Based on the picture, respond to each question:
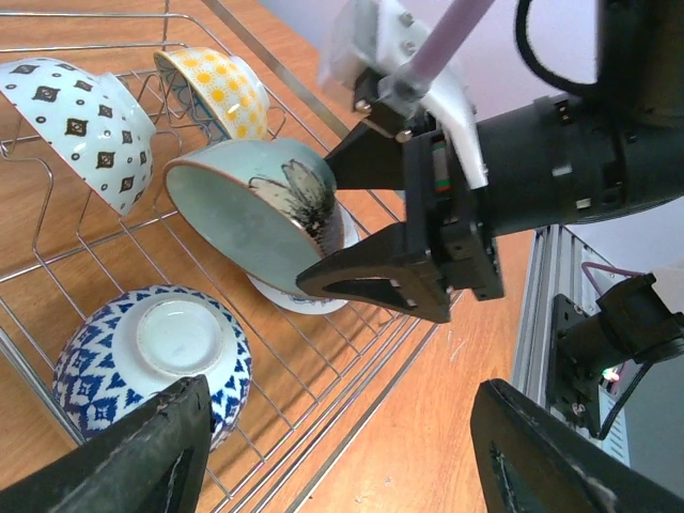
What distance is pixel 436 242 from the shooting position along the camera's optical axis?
0.177 meters

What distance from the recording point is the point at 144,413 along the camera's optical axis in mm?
72

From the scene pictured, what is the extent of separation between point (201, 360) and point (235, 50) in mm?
503

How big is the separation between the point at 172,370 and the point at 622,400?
19.43 inches

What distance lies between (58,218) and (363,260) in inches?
10.66

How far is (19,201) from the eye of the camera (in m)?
0.319

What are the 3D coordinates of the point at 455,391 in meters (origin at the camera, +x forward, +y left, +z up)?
(0.417, -0.117, -0.138)

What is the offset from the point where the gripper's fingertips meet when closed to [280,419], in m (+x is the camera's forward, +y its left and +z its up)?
(0.222, 0.045, -0.093)

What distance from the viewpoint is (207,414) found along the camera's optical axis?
0.095 m

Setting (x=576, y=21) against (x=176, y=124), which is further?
(x=576, y=21)

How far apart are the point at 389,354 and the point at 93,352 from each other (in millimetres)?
257

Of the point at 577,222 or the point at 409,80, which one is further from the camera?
the point at 577,222

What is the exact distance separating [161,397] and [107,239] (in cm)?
29.8

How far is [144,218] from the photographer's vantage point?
36.2 centimetres

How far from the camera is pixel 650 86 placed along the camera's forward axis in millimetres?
131

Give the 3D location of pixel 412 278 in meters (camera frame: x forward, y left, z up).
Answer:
(0.180, -0.032, -0.011)

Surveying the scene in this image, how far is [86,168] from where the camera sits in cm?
24.6

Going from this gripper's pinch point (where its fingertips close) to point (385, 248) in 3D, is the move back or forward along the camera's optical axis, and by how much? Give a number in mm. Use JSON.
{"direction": "forward", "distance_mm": 85}

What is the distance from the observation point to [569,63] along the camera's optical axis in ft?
2.045

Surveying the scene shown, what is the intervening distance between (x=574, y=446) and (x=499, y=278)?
0.137m

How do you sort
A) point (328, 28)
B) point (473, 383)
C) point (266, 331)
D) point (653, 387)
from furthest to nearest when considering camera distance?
point (328, 28), point (653, 387), point (473, 383), point (266, 331)

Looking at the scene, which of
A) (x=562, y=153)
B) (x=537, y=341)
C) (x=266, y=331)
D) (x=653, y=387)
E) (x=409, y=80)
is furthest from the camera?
(x=653, y=387)

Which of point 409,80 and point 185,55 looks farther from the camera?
point 185,55

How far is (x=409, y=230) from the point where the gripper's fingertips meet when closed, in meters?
0.094

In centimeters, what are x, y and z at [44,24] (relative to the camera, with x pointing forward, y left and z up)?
(44.1, 31.3, 24.4)

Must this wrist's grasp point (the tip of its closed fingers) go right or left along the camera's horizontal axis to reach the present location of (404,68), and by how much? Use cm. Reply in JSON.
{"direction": "right", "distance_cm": 2.1}

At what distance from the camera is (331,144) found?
1.857ft
